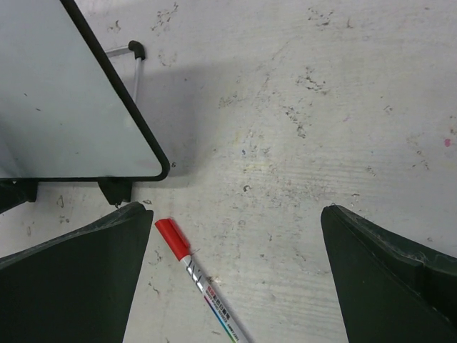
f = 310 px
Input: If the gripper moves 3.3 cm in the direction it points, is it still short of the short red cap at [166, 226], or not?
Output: Yes.
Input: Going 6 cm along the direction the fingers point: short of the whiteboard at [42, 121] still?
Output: Yes.
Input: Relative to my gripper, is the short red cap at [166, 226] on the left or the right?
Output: From what I can see, left.
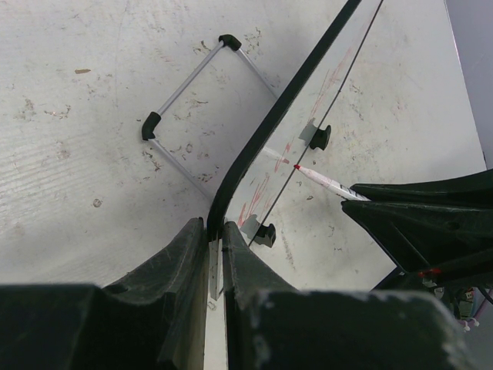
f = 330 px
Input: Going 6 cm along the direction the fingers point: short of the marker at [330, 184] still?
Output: Yes.
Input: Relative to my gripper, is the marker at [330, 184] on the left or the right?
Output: From what I can see, right.
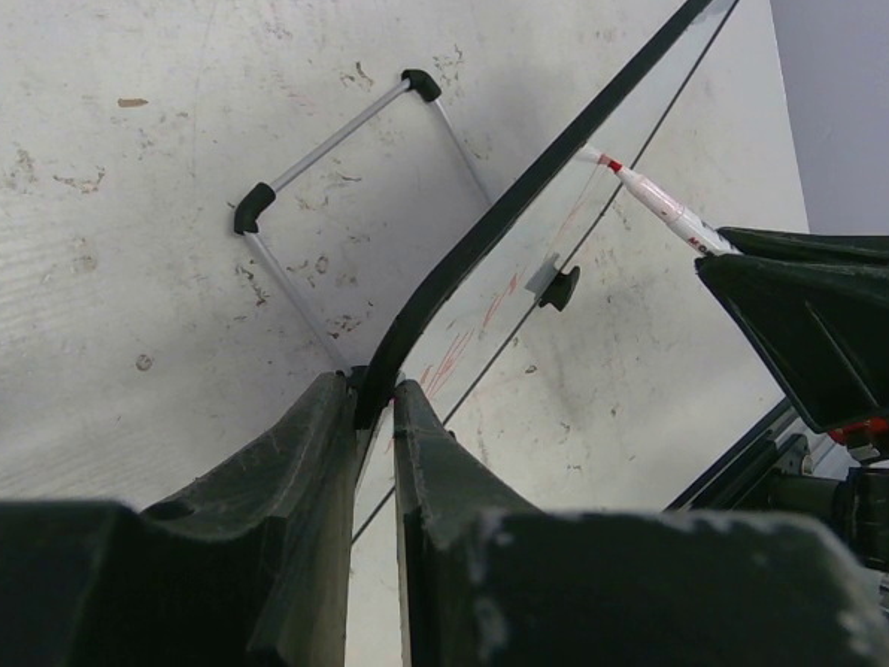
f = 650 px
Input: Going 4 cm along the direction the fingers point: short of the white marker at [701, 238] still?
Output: Yes.
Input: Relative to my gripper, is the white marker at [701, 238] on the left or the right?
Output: From what I can see, right.
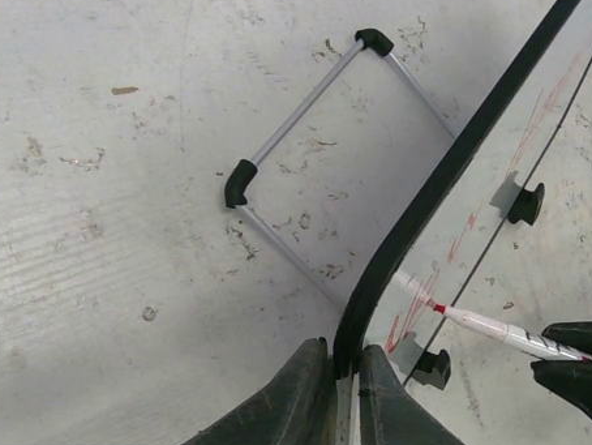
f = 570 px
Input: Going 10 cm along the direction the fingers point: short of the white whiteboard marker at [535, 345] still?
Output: No.
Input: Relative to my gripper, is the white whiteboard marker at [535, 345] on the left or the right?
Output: From what I can see, right.
